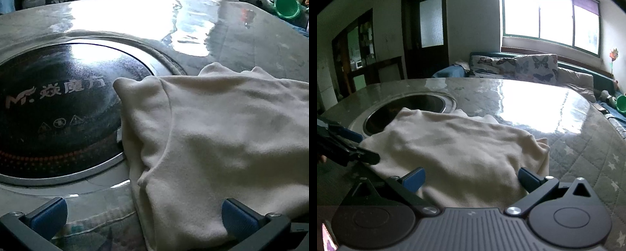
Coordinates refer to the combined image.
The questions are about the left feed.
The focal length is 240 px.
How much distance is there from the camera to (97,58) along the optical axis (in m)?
0.311

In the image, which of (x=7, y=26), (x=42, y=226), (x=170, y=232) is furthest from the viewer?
(x=7, y=26)

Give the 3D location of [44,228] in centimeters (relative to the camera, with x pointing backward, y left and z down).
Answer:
(-10.9, 5.8, 5.3)

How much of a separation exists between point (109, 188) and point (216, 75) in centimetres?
15.8

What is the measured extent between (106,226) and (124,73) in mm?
190

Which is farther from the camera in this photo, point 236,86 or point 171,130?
point 236,86

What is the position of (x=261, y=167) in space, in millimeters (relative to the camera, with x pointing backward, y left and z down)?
(-176, -85, 32)

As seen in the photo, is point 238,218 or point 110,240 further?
point 110,240

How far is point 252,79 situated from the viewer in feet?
0.817

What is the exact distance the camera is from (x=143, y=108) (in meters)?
0.200

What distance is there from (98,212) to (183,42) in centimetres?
29.6

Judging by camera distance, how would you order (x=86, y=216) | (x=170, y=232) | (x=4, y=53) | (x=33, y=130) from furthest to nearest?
1. (x=4, y=53)
2. (x=33, y=130)
3. (x=86, y=216)
4. (x=170, y=232)

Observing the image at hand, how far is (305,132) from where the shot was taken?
203 millimetres

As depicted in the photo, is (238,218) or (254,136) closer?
(238,218)

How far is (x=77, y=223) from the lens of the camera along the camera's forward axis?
14.9cm

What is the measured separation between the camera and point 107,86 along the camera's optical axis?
0.878 ft

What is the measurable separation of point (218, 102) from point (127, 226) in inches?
5.46

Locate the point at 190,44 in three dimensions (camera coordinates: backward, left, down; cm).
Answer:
(-36.3, -5.7, -12.8)

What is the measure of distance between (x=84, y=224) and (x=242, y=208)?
103mm

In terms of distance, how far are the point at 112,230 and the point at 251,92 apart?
0.186 meters

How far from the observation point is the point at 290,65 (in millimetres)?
375

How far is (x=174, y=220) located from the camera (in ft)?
0.440

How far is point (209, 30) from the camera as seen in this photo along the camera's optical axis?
42.3 cm
